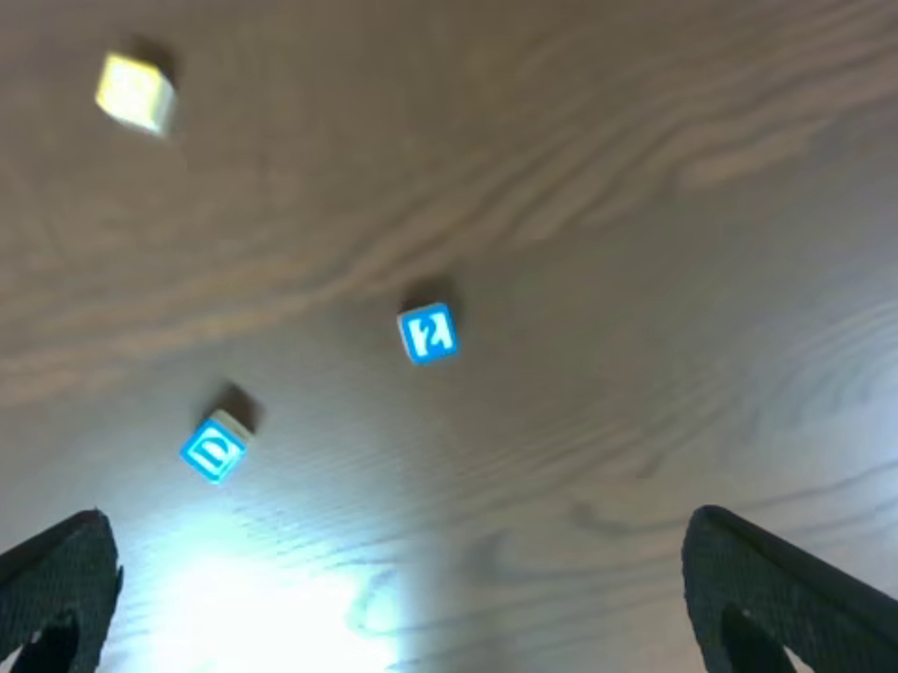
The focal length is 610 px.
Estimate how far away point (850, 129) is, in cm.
40.6
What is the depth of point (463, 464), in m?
0.41
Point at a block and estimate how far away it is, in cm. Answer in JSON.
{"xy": [427, 326], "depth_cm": 36.9}
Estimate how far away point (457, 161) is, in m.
0.39
